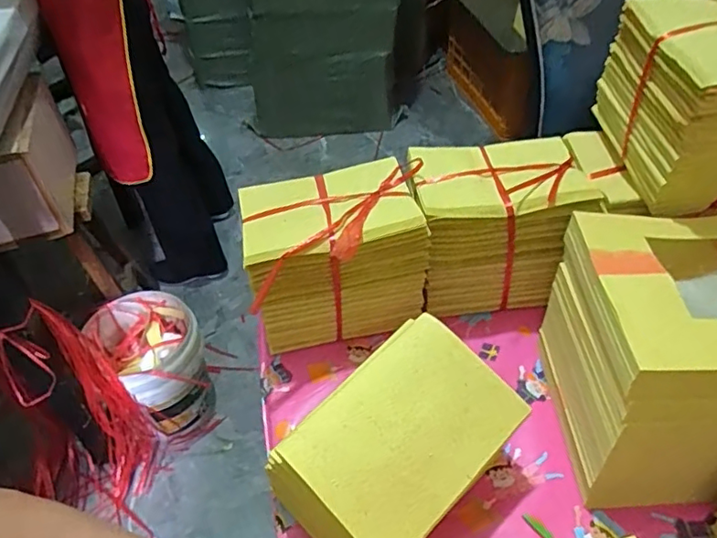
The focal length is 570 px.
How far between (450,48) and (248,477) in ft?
5.579

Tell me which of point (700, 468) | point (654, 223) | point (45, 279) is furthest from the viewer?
point (45, 279)

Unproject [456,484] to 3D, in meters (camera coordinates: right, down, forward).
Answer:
(0.070, 0.153, 0.403)

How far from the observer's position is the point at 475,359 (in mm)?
447

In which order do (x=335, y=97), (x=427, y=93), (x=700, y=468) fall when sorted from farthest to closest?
(x=427, y=93) > (x=335, y=97) > (x=700, y=468)

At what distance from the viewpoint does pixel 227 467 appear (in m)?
1.283

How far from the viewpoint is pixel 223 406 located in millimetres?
1392

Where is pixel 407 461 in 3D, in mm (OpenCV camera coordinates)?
(35, 137, 402)

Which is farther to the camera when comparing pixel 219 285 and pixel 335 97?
pixel 335 97

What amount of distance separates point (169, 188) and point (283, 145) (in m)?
0.573

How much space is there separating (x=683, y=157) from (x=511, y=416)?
24.6cm

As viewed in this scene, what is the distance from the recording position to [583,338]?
1.477ft

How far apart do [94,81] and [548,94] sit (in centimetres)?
101.9

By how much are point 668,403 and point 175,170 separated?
151.5 cm

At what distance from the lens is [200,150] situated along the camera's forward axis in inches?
63.49

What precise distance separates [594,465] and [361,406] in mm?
185

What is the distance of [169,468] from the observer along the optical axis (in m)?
1.309

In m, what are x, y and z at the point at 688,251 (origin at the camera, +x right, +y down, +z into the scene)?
(0.260, -0.014, 0.447)

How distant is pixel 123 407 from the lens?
119.2cm

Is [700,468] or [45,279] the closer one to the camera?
[700,468]

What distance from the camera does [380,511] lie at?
1.265 ft

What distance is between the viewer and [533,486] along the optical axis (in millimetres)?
469

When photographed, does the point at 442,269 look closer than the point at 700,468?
No
